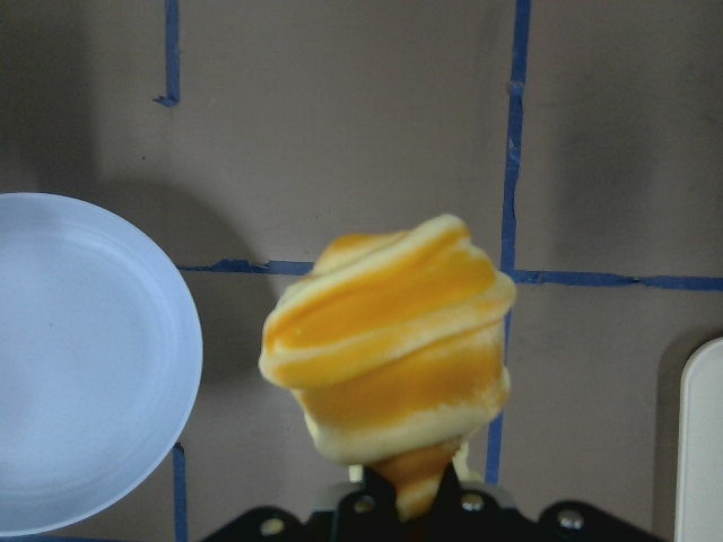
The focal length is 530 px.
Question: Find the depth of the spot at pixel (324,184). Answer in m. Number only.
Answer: 0.379

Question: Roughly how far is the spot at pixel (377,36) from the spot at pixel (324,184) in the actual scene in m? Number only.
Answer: 0.108

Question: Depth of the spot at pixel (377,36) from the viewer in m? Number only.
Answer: 0.363

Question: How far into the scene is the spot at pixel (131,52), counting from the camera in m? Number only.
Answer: 0.373

